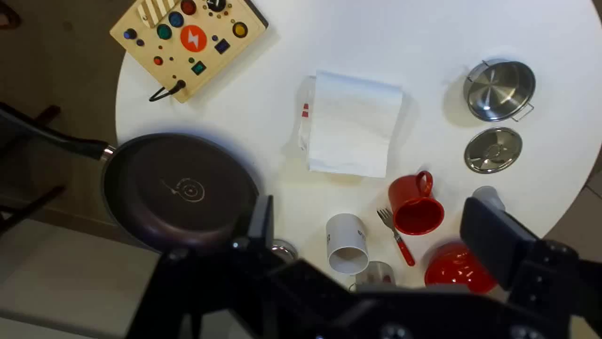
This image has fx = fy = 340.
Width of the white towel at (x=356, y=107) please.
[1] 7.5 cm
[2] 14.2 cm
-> [2]
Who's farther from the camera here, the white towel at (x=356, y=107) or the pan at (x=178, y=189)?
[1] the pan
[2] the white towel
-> [1]
